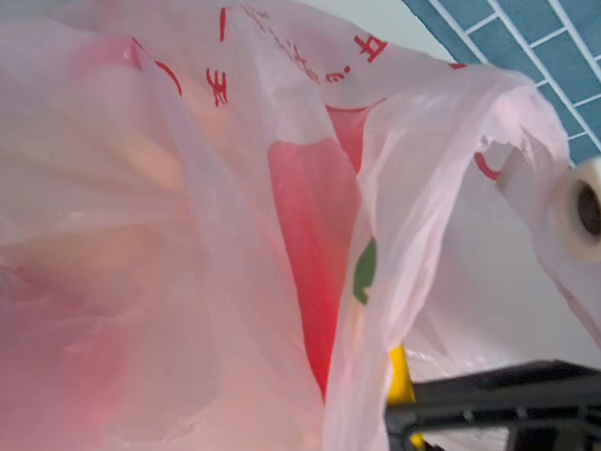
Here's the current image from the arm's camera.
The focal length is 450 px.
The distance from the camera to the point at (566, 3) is 54.5 centimeters.
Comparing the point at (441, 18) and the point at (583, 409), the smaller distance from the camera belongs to the point at (583, 409).
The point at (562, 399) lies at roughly 12.1 centimeters from the camera.
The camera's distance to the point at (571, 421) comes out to 11.9 centimeters.
